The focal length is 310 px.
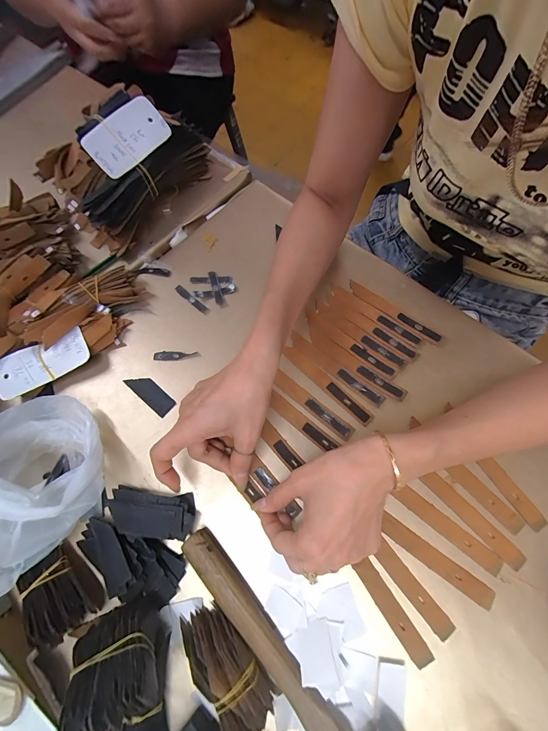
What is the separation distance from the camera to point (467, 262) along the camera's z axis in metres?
0.386

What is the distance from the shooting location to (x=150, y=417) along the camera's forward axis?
0.335 metres

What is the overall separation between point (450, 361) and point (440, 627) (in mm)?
242

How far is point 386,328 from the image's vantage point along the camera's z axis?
35.3cm

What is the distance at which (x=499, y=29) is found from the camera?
163mm

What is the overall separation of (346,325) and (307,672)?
1.039 ft

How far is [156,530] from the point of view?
27.2 centimetres

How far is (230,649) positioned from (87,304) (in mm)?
364

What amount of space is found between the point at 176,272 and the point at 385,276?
0.268m

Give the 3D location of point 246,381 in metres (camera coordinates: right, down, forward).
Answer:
(-0.023, 0.013, 0.257)

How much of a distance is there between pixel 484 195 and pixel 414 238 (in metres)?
0.205

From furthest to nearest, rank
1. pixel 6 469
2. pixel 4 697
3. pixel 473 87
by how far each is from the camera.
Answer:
pixel 6 469 > pixel 4 697 > pixel 473 87

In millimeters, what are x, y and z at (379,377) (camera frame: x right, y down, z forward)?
(115, 14, 332)

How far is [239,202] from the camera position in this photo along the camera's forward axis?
447mm

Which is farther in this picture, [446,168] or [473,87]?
[446,168]

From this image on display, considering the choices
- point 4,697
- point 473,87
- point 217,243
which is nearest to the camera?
point 473,87

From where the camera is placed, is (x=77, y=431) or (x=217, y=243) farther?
(x=217, y=243)

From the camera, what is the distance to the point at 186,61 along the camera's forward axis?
0.713 meters

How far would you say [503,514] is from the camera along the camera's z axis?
0.914 feet

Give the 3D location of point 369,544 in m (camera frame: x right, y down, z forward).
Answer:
(0.076, 0.142, 0.243)

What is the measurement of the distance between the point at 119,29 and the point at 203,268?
1.544 feet

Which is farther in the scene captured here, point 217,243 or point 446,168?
point 217,243

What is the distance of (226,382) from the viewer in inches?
10.22
